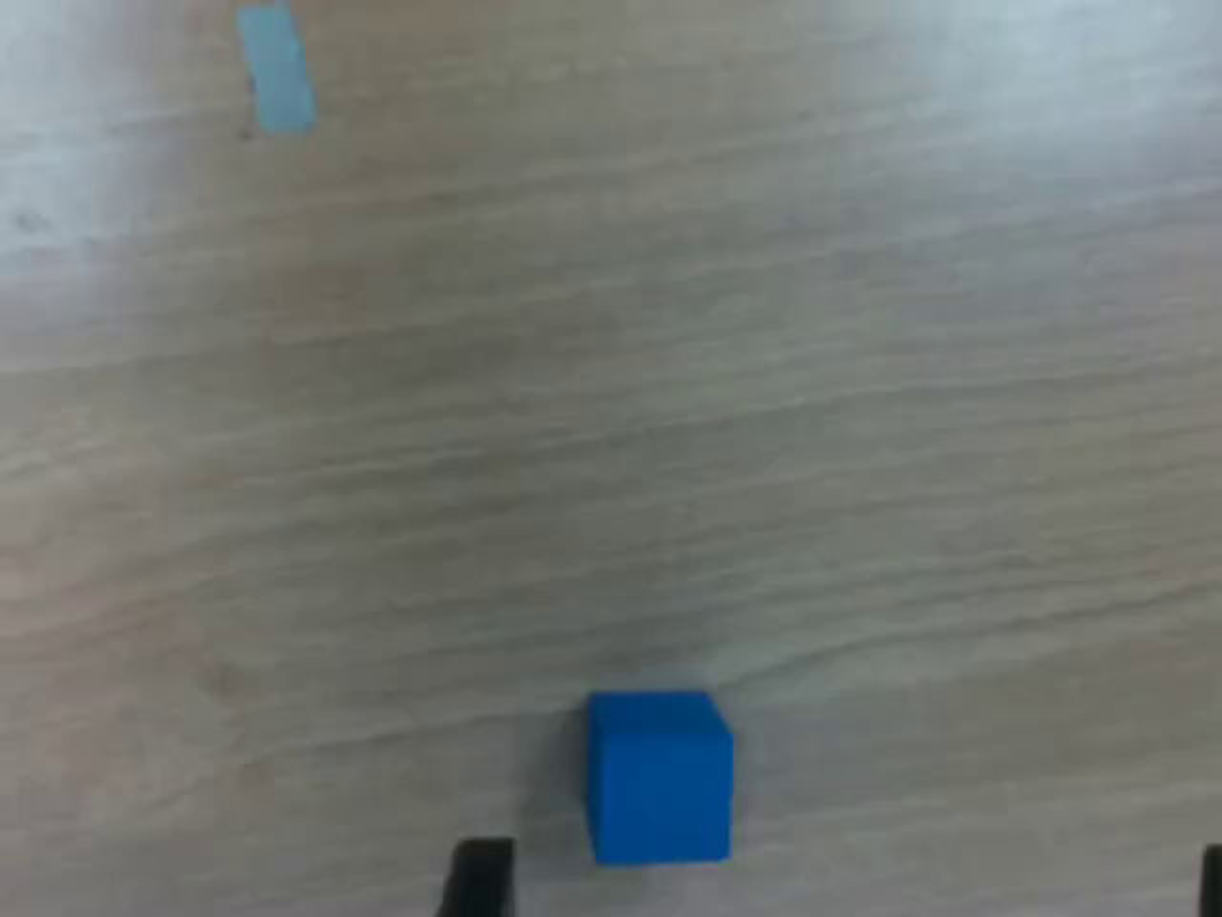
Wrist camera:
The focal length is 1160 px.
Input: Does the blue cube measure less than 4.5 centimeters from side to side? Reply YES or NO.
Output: YES
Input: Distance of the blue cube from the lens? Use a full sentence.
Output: The camera is separated from the blue cube by 22.1 centimeters.
